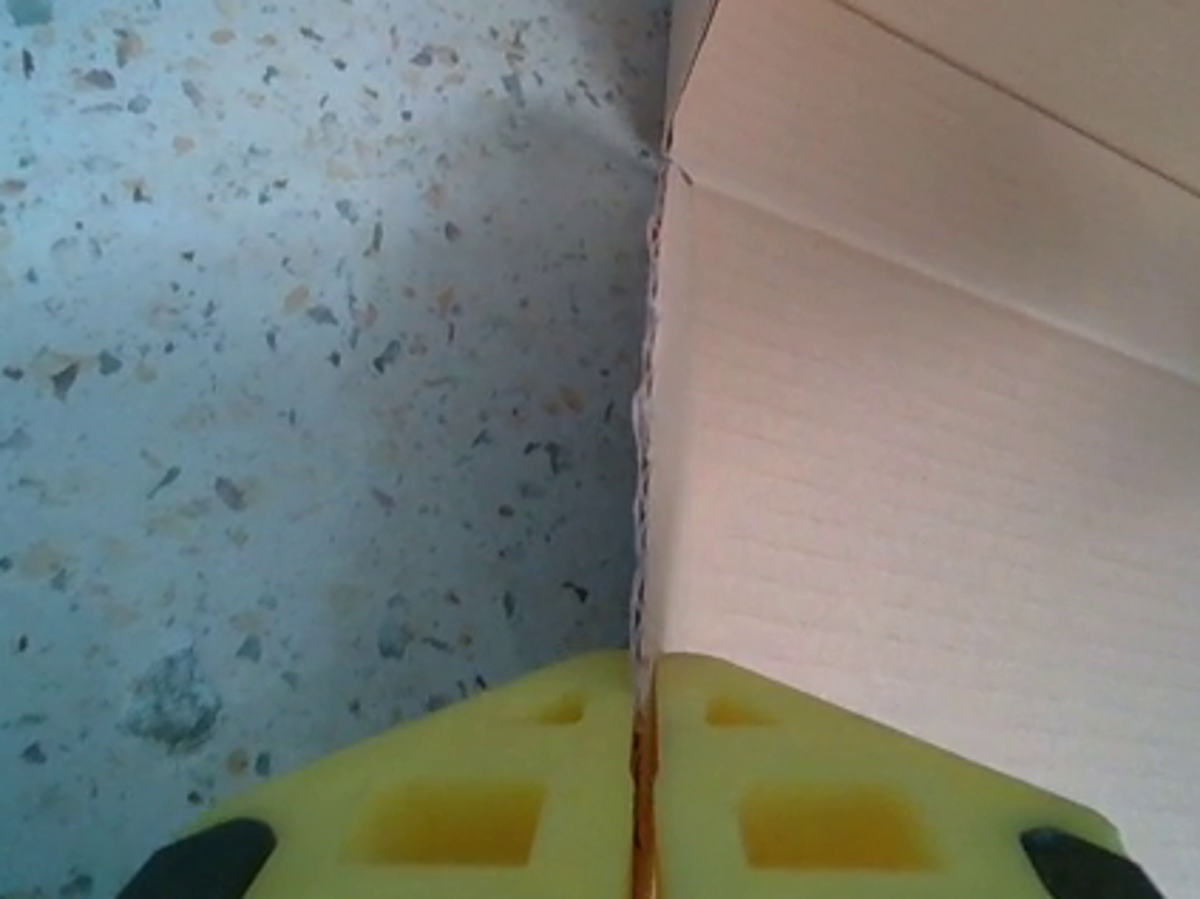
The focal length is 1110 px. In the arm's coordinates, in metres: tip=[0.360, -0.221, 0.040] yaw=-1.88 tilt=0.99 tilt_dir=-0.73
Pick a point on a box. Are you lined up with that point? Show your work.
Box: pixel (1104, 100)
Spot straight below the gripper: (503, 720)
Gap right in the image ≈ 0.088 m
Gap up in the image ≈ 0.093 m
Image right, in the arm's axes = (cos(yaw), sin(yaw)) = (cos(-1.88), sin(-1.88)) = (-0.304, -0.953)
Image up, in the arm's axes = (-sin(yaw), cos(yaw)) = (0.953, -0.304)
Move = gap right × image right + gap up × image up = 0.088 × (-0.304, -0.953) + 0.093 × (0.953, -0.304) = (0.062, -0.112) m
Target = tip + move = (0.360, -0.221) + (0.062, -0.112) = (0.422, -0.333) m
Distance to move = √(0.062² + (-0.112)²) = 0.128 m
Lined up (within 0.02 m)? 0.128 ≥ 0.02, so no
